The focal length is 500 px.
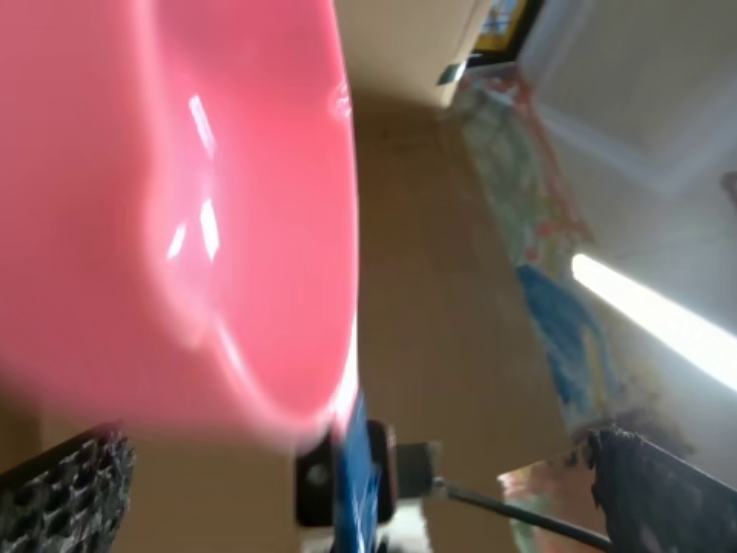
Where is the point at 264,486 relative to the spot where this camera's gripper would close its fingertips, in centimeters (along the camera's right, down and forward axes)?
(-14.9, 26.8, 62.0)

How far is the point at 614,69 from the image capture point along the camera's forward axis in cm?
212.5

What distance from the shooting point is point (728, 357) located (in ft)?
4.83

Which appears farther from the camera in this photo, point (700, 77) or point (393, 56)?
point (700, 77)

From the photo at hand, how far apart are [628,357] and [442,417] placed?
1670 mm

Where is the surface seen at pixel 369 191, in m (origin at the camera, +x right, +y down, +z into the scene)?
(0.001, -0.141, 0.828)

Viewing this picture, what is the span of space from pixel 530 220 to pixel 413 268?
1.57 meters

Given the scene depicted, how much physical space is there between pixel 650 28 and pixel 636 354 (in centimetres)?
132.2

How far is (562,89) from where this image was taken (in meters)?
2.37

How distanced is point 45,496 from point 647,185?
7.943 feet

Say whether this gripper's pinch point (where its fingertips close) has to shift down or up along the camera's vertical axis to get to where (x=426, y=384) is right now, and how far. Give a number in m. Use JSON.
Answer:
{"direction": "down", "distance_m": 0.129}

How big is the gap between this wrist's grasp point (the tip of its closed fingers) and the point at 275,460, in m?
0.69

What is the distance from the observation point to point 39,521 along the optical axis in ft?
0.23

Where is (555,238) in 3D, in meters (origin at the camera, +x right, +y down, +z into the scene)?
(0.822, -0.166, 2.183)

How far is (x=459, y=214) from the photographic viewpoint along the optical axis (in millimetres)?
815

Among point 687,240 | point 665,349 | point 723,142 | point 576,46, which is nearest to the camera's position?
point 665,349

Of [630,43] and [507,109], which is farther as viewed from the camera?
[507,109]

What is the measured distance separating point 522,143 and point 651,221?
659 millimetres

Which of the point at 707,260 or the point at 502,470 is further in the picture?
the point at 707,260

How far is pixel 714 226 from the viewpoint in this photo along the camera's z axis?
1.90m

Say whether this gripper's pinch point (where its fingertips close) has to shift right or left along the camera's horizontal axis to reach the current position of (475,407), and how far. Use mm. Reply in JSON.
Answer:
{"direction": "right", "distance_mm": 159}

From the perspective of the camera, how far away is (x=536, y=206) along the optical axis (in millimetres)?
2223

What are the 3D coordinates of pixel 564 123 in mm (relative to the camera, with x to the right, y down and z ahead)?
(951, -743, 2403)

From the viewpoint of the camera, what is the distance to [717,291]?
190.2 cm

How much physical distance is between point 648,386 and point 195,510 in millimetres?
1964

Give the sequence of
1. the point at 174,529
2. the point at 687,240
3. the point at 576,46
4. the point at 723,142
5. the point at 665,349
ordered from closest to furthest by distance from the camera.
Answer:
the point at 174,529 < the point at 665,349 < the point at 723,142 < the point at 687,240 < the point at 576,46

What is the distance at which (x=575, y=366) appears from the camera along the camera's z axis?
2.06m
